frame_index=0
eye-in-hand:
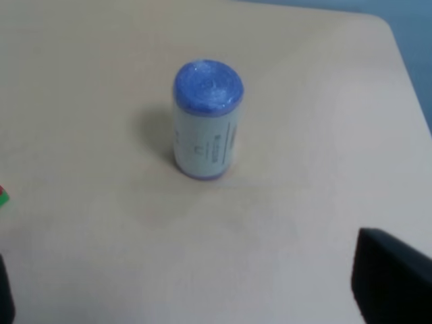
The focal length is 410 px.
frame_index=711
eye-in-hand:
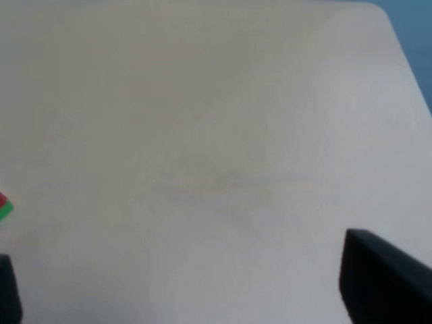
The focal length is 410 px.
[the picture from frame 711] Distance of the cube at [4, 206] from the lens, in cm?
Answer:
around 38.4 centimeters
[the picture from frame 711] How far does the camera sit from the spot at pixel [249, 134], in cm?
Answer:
around 45.2 centimeters
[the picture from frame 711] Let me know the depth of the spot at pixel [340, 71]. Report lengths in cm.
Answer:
around 50.8 centimeters
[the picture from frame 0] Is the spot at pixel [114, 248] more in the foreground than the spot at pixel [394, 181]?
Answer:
yes
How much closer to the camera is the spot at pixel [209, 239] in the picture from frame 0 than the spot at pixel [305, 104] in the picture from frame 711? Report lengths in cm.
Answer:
9.2 centimeters
